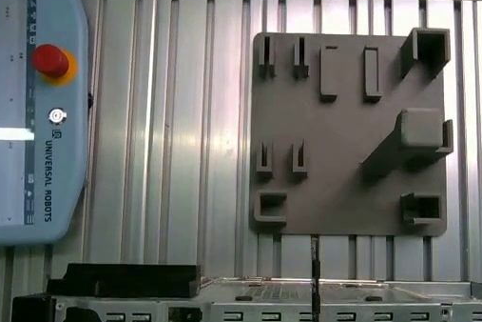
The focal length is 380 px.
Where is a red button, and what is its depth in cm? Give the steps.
Pixel: (50, 61)
Opposite edges: (44, 73), (57, 47)
Span in pixels = sqrt((57 - 44)^2 + (73 - 47)^2) = 29 px
Actual span: about 2.8 cm
Distance = focal length * actual span / span in pixels = 380 * 2.8 / 29 = 36.7 cm
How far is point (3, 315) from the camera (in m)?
0.37
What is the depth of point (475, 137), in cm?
40.8
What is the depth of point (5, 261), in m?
0.38
